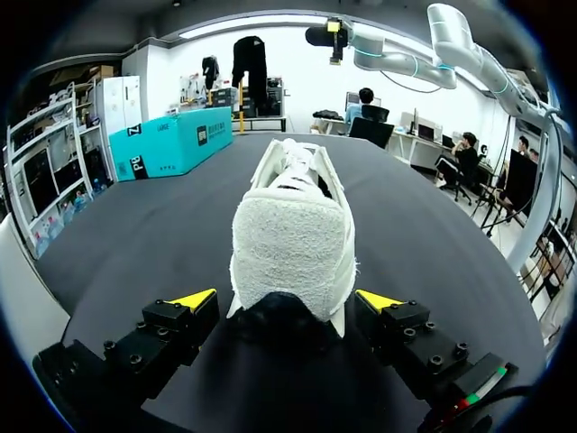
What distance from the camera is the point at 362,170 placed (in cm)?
45.7

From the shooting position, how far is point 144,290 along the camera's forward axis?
0.15 meters

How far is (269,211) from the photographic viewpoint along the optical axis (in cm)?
7.1

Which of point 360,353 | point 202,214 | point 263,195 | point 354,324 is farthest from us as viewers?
point 202,214

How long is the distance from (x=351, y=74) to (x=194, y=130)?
3.16 m

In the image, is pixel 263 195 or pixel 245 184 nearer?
pixel 263 195

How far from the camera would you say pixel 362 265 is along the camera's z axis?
0.19 meters

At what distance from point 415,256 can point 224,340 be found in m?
0.23

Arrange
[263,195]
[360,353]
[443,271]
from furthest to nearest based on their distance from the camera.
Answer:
[443,271]
[360,353]
[263,195]

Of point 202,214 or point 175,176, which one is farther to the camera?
point 175,176

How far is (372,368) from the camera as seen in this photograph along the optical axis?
0.327ft

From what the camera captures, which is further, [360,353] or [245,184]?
[245,184]

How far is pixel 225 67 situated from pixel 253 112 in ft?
3.88

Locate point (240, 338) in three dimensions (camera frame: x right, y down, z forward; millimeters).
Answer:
(-36, 91, 125)

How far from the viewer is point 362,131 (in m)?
1.68

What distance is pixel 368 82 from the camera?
2356 mm

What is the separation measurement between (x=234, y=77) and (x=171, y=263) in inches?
86.75

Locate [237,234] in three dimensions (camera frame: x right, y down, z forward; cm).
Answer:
(-2.1, 0.6, 8.0)

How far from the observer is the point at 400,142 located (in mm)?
2504

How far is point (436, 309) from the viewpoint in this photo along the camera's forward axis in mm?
133

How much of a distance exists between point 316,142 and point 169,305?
0.78 meters

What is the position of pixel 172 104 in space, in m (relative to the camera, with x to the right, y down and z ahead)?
(-2.181, -2.229, 2.637)

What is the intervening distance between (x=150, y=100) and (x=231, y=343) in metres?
3.86
